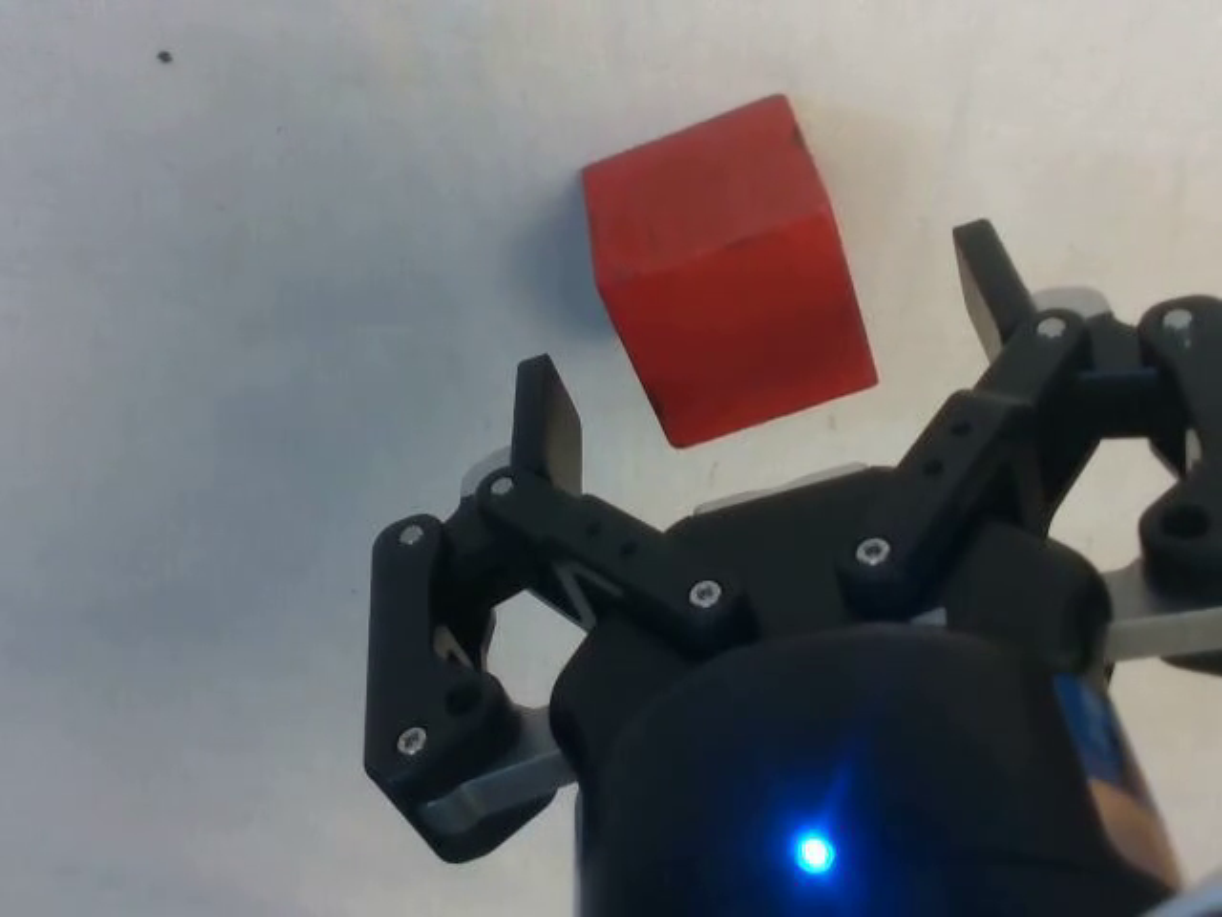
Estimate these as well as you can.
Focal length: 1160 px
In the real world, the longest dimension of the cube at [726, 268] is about 6.8 cm.
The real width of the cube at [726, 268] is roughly 4.8 cm.
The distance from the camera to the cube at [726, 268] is 23.1 cm.
